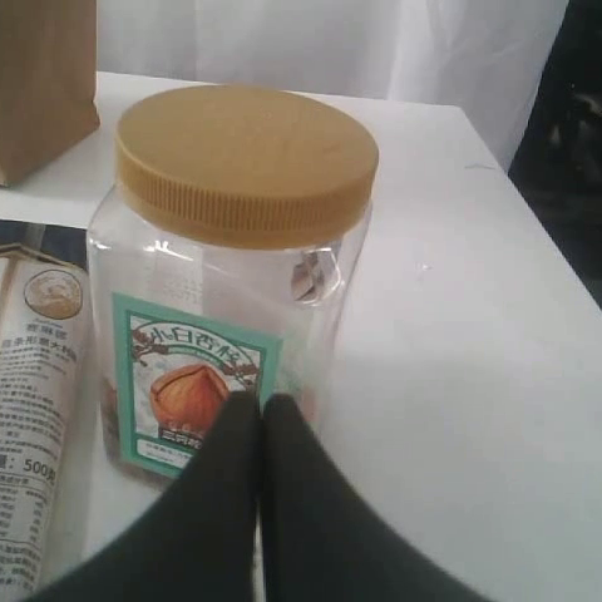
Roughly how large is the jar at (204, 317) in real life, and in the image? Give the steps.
Actual size ≈ 16.2 cm
Endpoints: (164, 475), (263, 90)
Size in the image = √((263 − 164)² + (475 − 90)²) = 398 px
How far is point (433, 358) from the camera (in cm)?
37.1
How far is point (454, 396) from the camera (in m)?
0.347
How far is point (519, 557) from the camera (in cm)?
27.3
